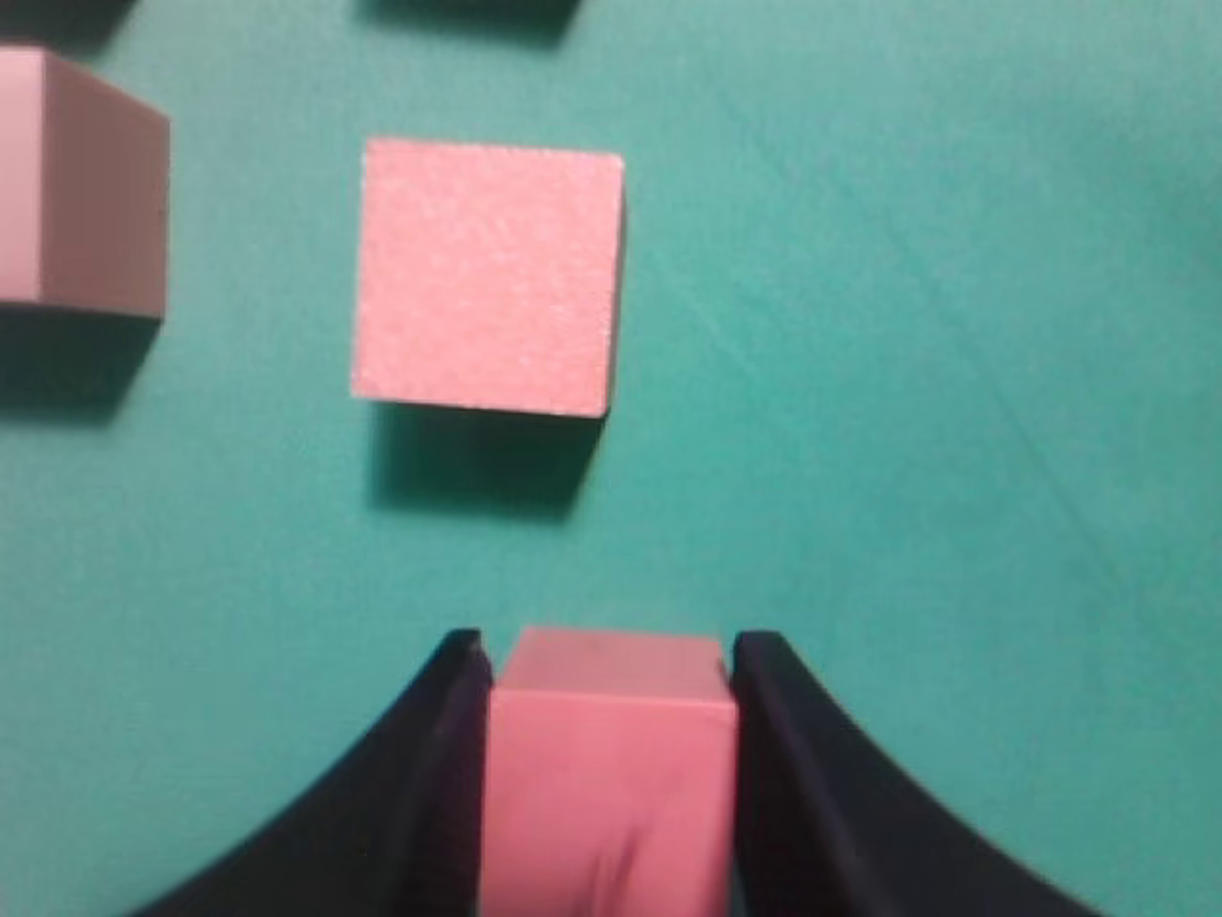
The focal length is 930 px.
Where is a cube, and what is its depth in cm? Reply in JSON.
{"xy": [608, 784], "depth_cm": 10.1}
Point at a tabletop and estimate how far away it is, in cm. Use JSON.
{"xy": [917, 383], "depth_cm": 14.1}
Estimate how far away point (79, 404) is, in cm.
14.1
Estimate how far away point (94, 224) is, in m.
0.119
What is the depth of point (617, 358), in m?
0.139
